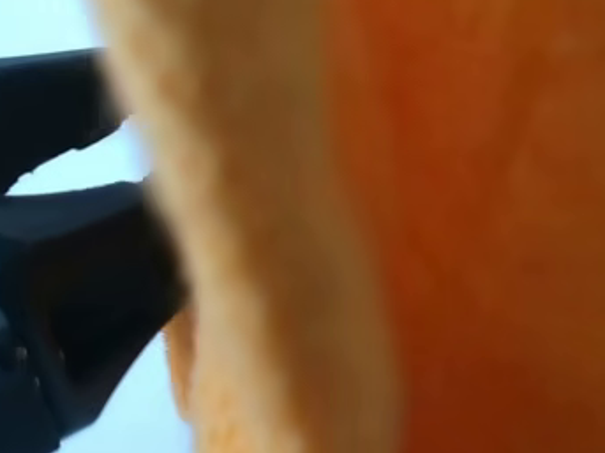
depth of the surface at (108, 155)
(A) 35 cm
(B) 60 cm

(A) 35 cm

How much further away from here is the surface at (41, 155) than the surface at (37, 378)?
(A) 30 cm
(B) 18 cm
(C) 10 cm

(C) 10 cm

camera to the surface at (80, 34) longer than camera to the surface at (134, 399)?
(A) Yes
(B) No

(B) No

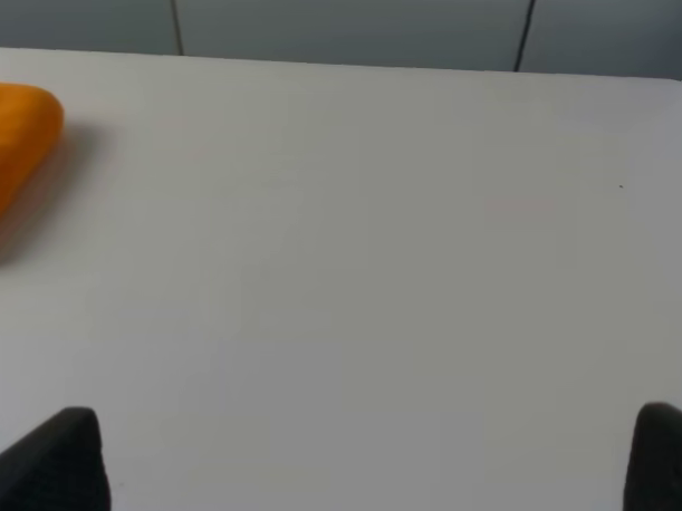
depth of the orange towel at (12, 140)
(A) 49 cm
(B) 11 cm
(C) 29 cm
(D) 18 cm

(A) 49 cm

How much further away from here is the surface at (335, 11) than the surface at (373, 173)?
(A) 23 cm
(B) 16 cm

(B) 16 cm

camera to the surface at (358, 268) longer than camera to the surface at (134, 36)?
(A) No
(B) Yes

(A) No

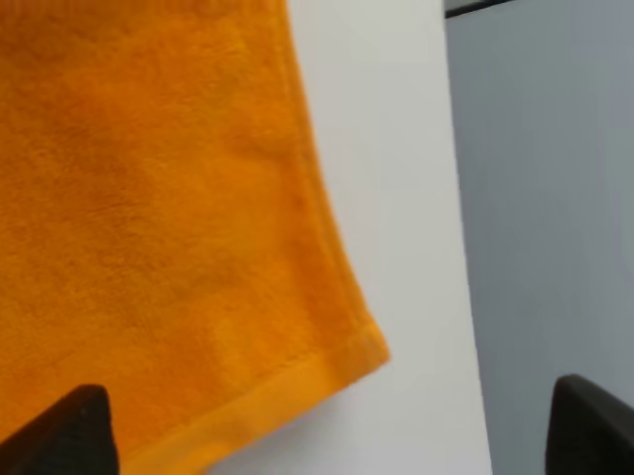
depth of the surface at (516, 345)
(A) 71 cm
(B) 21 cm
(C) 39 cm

(C) 39 cm

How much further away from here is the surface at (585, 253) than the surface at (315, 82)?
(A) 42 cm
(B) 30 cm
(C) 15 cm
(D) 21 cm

(C) 15 cm

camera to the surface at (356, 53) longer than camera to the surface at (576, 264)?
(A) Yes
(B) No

(B) No

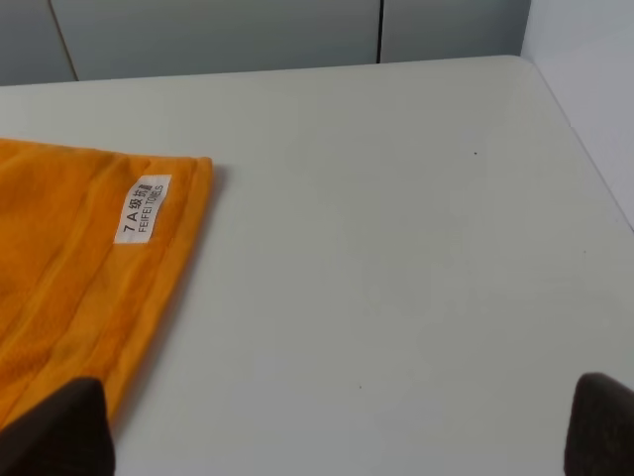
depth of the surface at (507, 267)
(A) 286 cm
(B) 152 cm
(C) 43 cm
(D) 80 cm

(C) 43 cm

